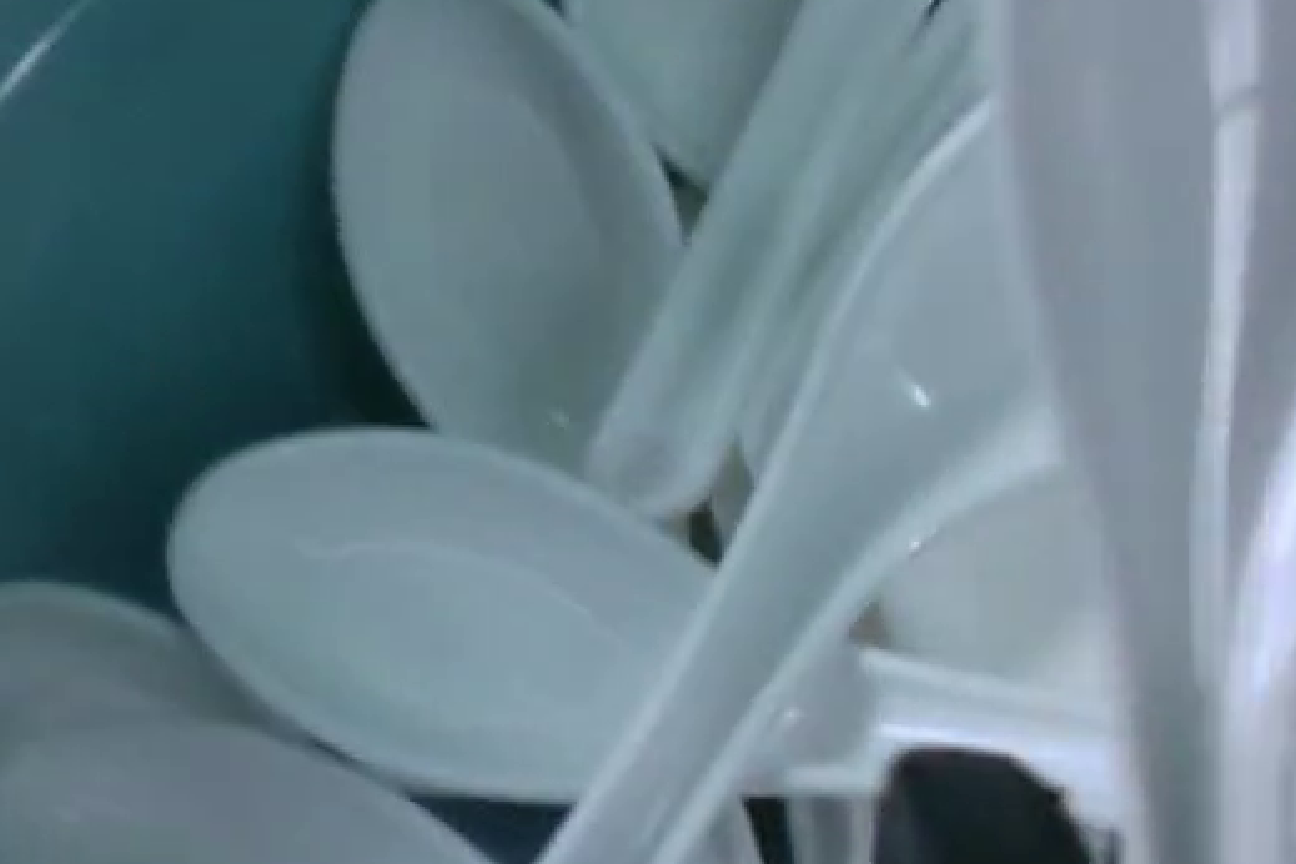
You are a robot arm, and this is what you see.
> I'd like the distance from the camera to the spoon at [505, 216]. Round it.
11in
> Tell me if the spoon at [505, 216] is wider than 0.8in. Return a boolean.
true
